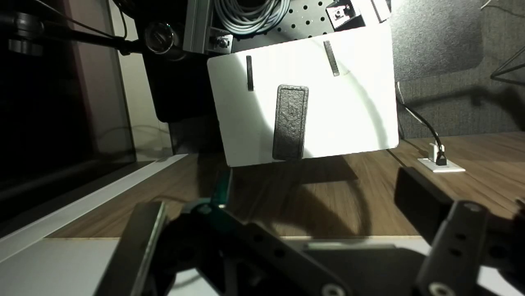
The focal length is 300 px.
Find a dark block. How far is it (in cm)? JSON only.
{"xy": [291, 123], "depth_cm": 51.1}
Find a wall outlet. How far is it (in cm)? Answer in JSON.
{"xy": [452, 167], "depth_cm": 92.4}
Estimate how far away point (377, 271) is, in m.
0.085
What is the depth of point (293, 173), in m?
1.031
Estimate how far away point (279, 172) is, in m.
1.064
